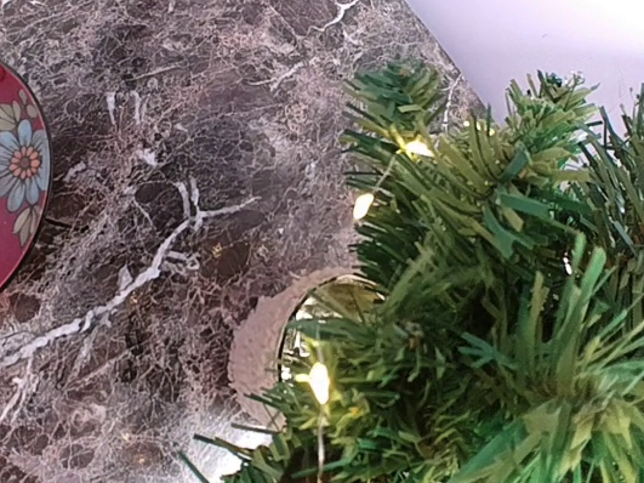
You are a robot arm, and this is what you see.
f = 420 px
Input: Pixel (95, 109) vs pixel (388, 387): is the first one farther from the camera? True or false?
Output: true
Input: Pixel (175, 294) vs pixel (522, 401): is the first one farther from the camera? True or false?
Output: true
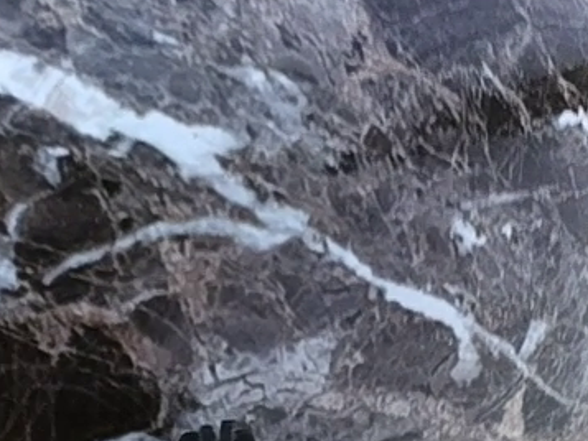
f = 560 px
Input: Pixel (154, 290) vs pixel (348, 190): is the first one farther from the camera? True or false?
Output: false
